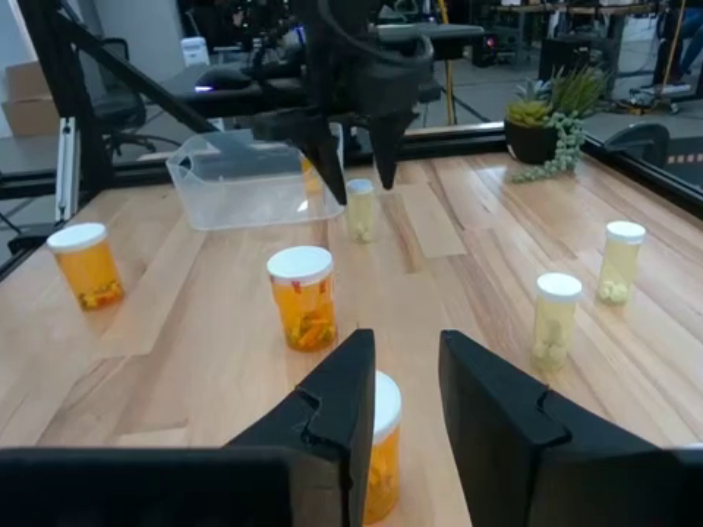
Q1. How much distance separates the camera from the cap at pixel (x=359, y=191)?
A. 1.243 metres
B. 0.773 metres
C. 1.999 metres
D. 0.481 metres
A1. D. 0.481 metres

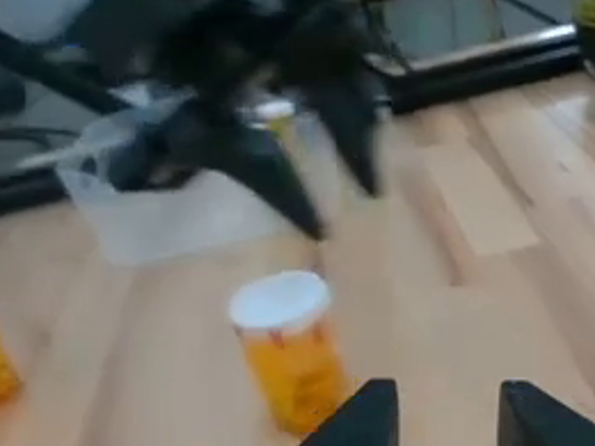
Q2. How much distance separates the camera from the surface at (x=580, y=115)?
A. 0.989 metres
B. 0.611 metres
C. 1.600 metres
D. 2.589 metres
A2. B. 0.611 metres

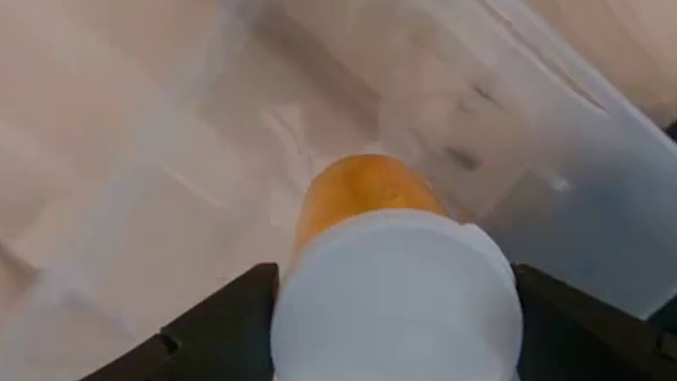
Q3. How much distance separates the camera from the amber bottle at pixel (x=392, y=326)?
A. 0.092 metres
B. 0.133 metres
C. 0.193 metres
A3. A. 0.092 metres

